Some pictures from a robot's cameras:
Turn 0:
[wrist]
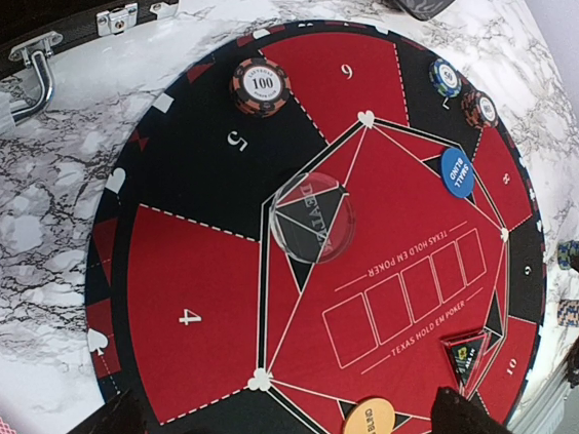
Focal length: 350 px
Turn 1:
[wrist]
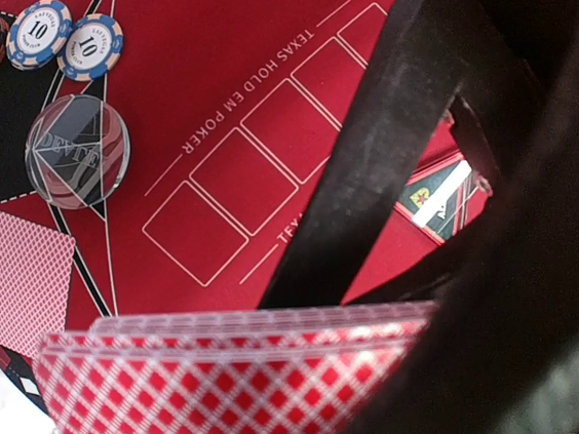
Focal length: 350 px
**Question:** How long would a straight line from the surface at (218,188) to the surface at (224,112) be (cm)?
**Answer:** 3.9 cm

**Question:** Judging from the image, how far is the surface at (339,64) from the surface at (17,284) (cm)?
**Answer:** 22.5 cm

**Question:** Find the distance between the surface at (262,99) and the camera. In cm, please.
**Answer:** 17.2 cm

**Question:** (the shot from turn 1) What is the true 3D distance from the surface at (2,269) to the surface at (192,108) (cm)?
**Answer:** 15.0 cm

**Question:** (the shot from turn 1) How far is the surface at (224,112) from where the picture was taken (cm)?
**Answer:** 17.0 cm

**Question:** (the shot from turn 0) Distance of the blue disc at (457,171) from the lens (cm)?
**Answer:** 29.7 cm

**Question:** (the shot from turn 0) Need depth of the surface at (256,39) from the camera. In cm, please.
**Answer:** 23.7 cm

